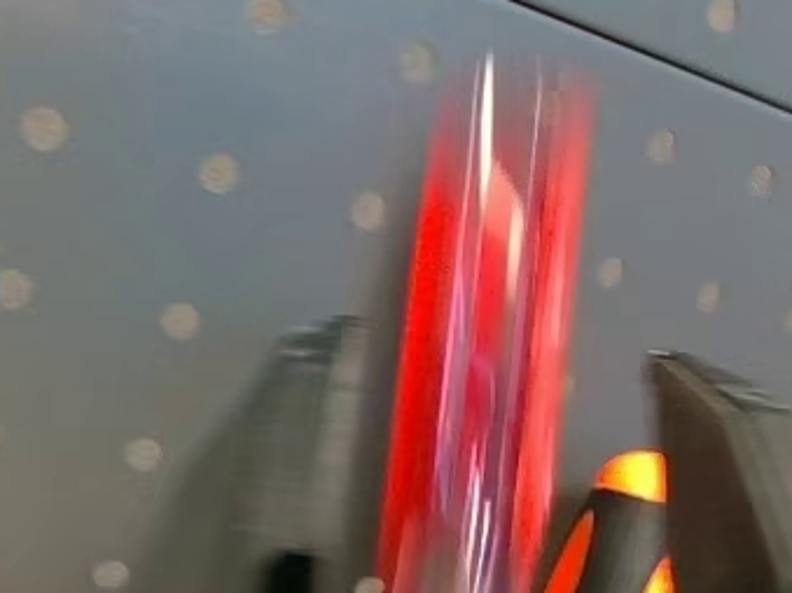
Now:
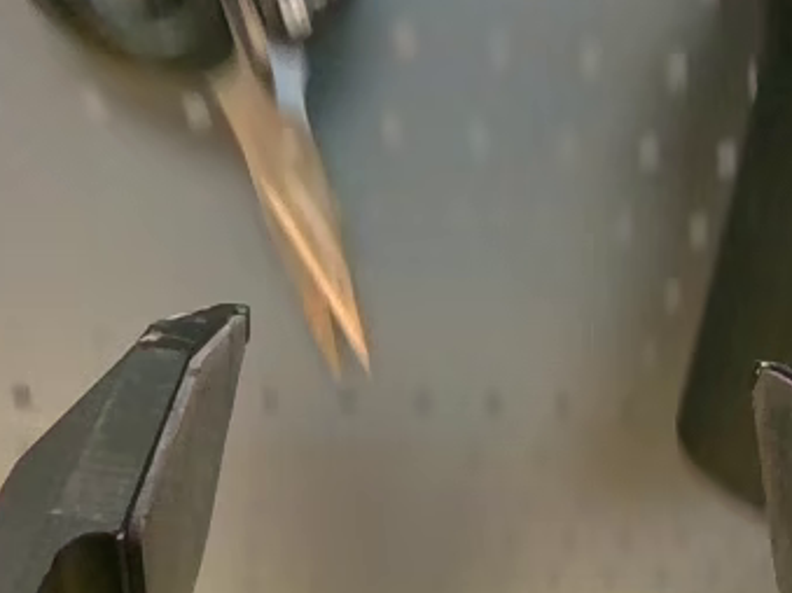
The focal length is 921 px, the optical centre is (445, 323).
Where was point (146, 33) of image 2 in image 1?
out of view
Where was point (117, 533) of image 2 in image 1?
on the gripper
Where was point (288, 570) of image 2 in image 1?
out of view
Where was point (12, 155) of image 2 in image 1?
out of view
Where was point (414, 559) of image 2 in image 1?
out of view
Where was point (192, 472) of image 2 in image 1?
on the gripper
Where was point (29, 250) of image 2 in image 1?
out of view
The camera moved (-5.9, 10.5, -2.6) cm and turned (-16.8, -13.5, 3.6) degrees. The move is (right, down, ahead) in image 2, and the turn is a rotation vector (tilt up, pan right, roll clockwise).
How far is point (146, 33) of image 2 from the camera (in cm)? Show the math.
Match in image 1: out of view, so can't triangulate
Estimated depth: about 17.2 cm
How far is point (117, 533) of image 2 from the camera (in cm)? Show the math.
Match in image 1: it moves with the camera, so can't triangulate
Estimated depth: about 7.7 cm
